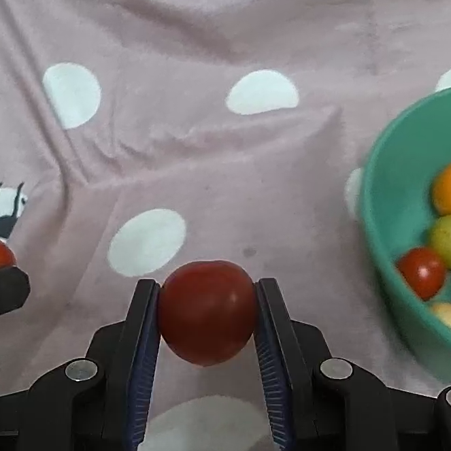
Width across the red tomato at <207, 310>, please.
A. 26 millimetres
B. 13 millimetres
A
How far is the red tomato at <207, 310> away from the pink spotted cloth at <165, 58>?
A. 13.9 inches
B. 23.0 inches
A
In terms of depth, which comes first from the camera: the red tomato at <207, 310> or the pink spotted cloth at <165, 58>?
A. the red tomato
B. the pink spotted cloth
A
